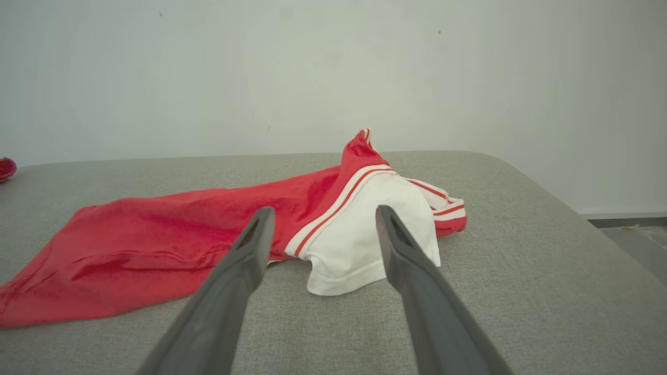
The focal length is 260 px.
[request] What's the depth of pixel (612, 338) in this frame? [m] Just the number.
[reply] 0.187
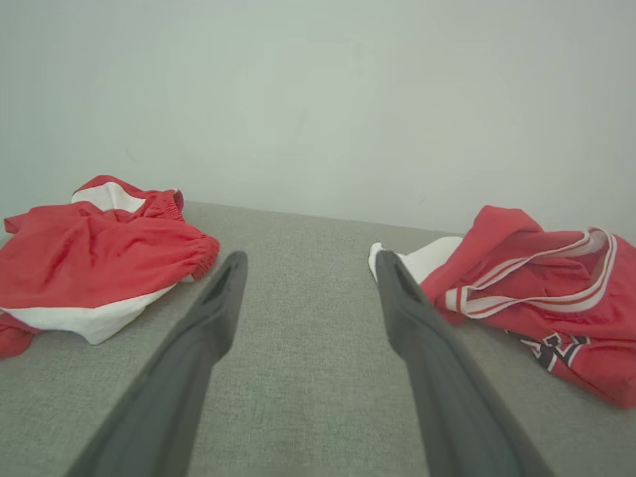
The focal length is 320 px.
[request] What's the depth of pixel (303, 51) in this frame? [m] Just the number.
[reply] 0.549
